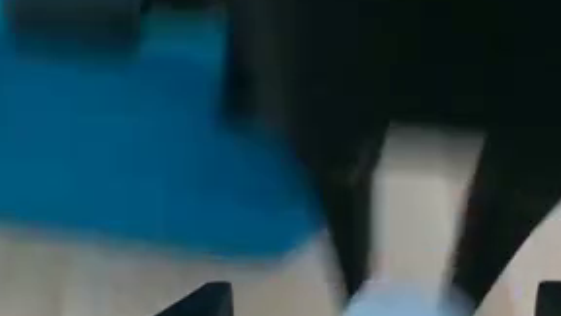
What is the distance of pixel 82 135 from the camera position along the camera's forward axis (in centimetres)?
29.4

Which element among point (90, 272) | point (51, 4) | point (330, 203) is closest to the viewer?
point (51, 4)

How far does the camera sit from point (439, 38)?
0.07 m

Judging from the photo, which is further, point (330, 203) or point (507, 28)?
point (330, 203)

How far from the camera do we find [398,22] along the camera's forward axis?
0.07m

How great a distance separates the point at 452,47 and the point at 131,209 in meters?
0.20

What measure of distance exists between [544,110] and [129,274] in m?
0.23

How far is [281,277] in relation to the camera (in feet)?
0.93

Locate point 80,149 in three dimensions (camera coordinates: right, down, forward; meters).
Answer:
(-0.089, -0.003, 0.291)

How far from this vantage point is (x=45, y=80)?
0.990 ft

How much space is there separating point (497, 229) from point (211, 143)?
7.26 inches

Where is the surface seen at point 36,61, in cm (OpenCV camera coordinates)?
(-11.2, -4.4, 30.5)

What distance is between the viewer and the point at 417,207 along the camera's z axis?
0.32 metres

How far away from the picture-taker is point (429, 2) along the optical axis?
0.212ft

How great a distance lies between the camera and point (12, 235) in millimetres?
267

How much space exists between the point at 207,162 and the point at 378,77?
0.772 ft

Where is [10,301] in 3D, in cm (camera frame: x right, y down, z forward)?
(-10.6, 5.7, 25.5)

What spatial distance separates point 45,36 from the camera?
0.14 m

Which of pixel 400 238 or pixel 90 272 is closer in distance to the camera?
pixel 90 272

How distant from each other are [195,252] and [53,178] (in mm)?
73

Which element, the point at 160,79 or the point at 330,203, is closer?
the point at 330,203

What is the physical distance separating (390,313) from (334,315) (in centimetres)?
16.6

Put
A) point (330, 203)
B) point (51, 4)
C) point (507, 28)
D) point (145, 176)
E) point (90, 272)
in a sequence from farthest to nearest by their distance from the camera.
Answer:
point (145, 176), point (90, 272), point (330, 203), point (51, 4), point (507, 28)
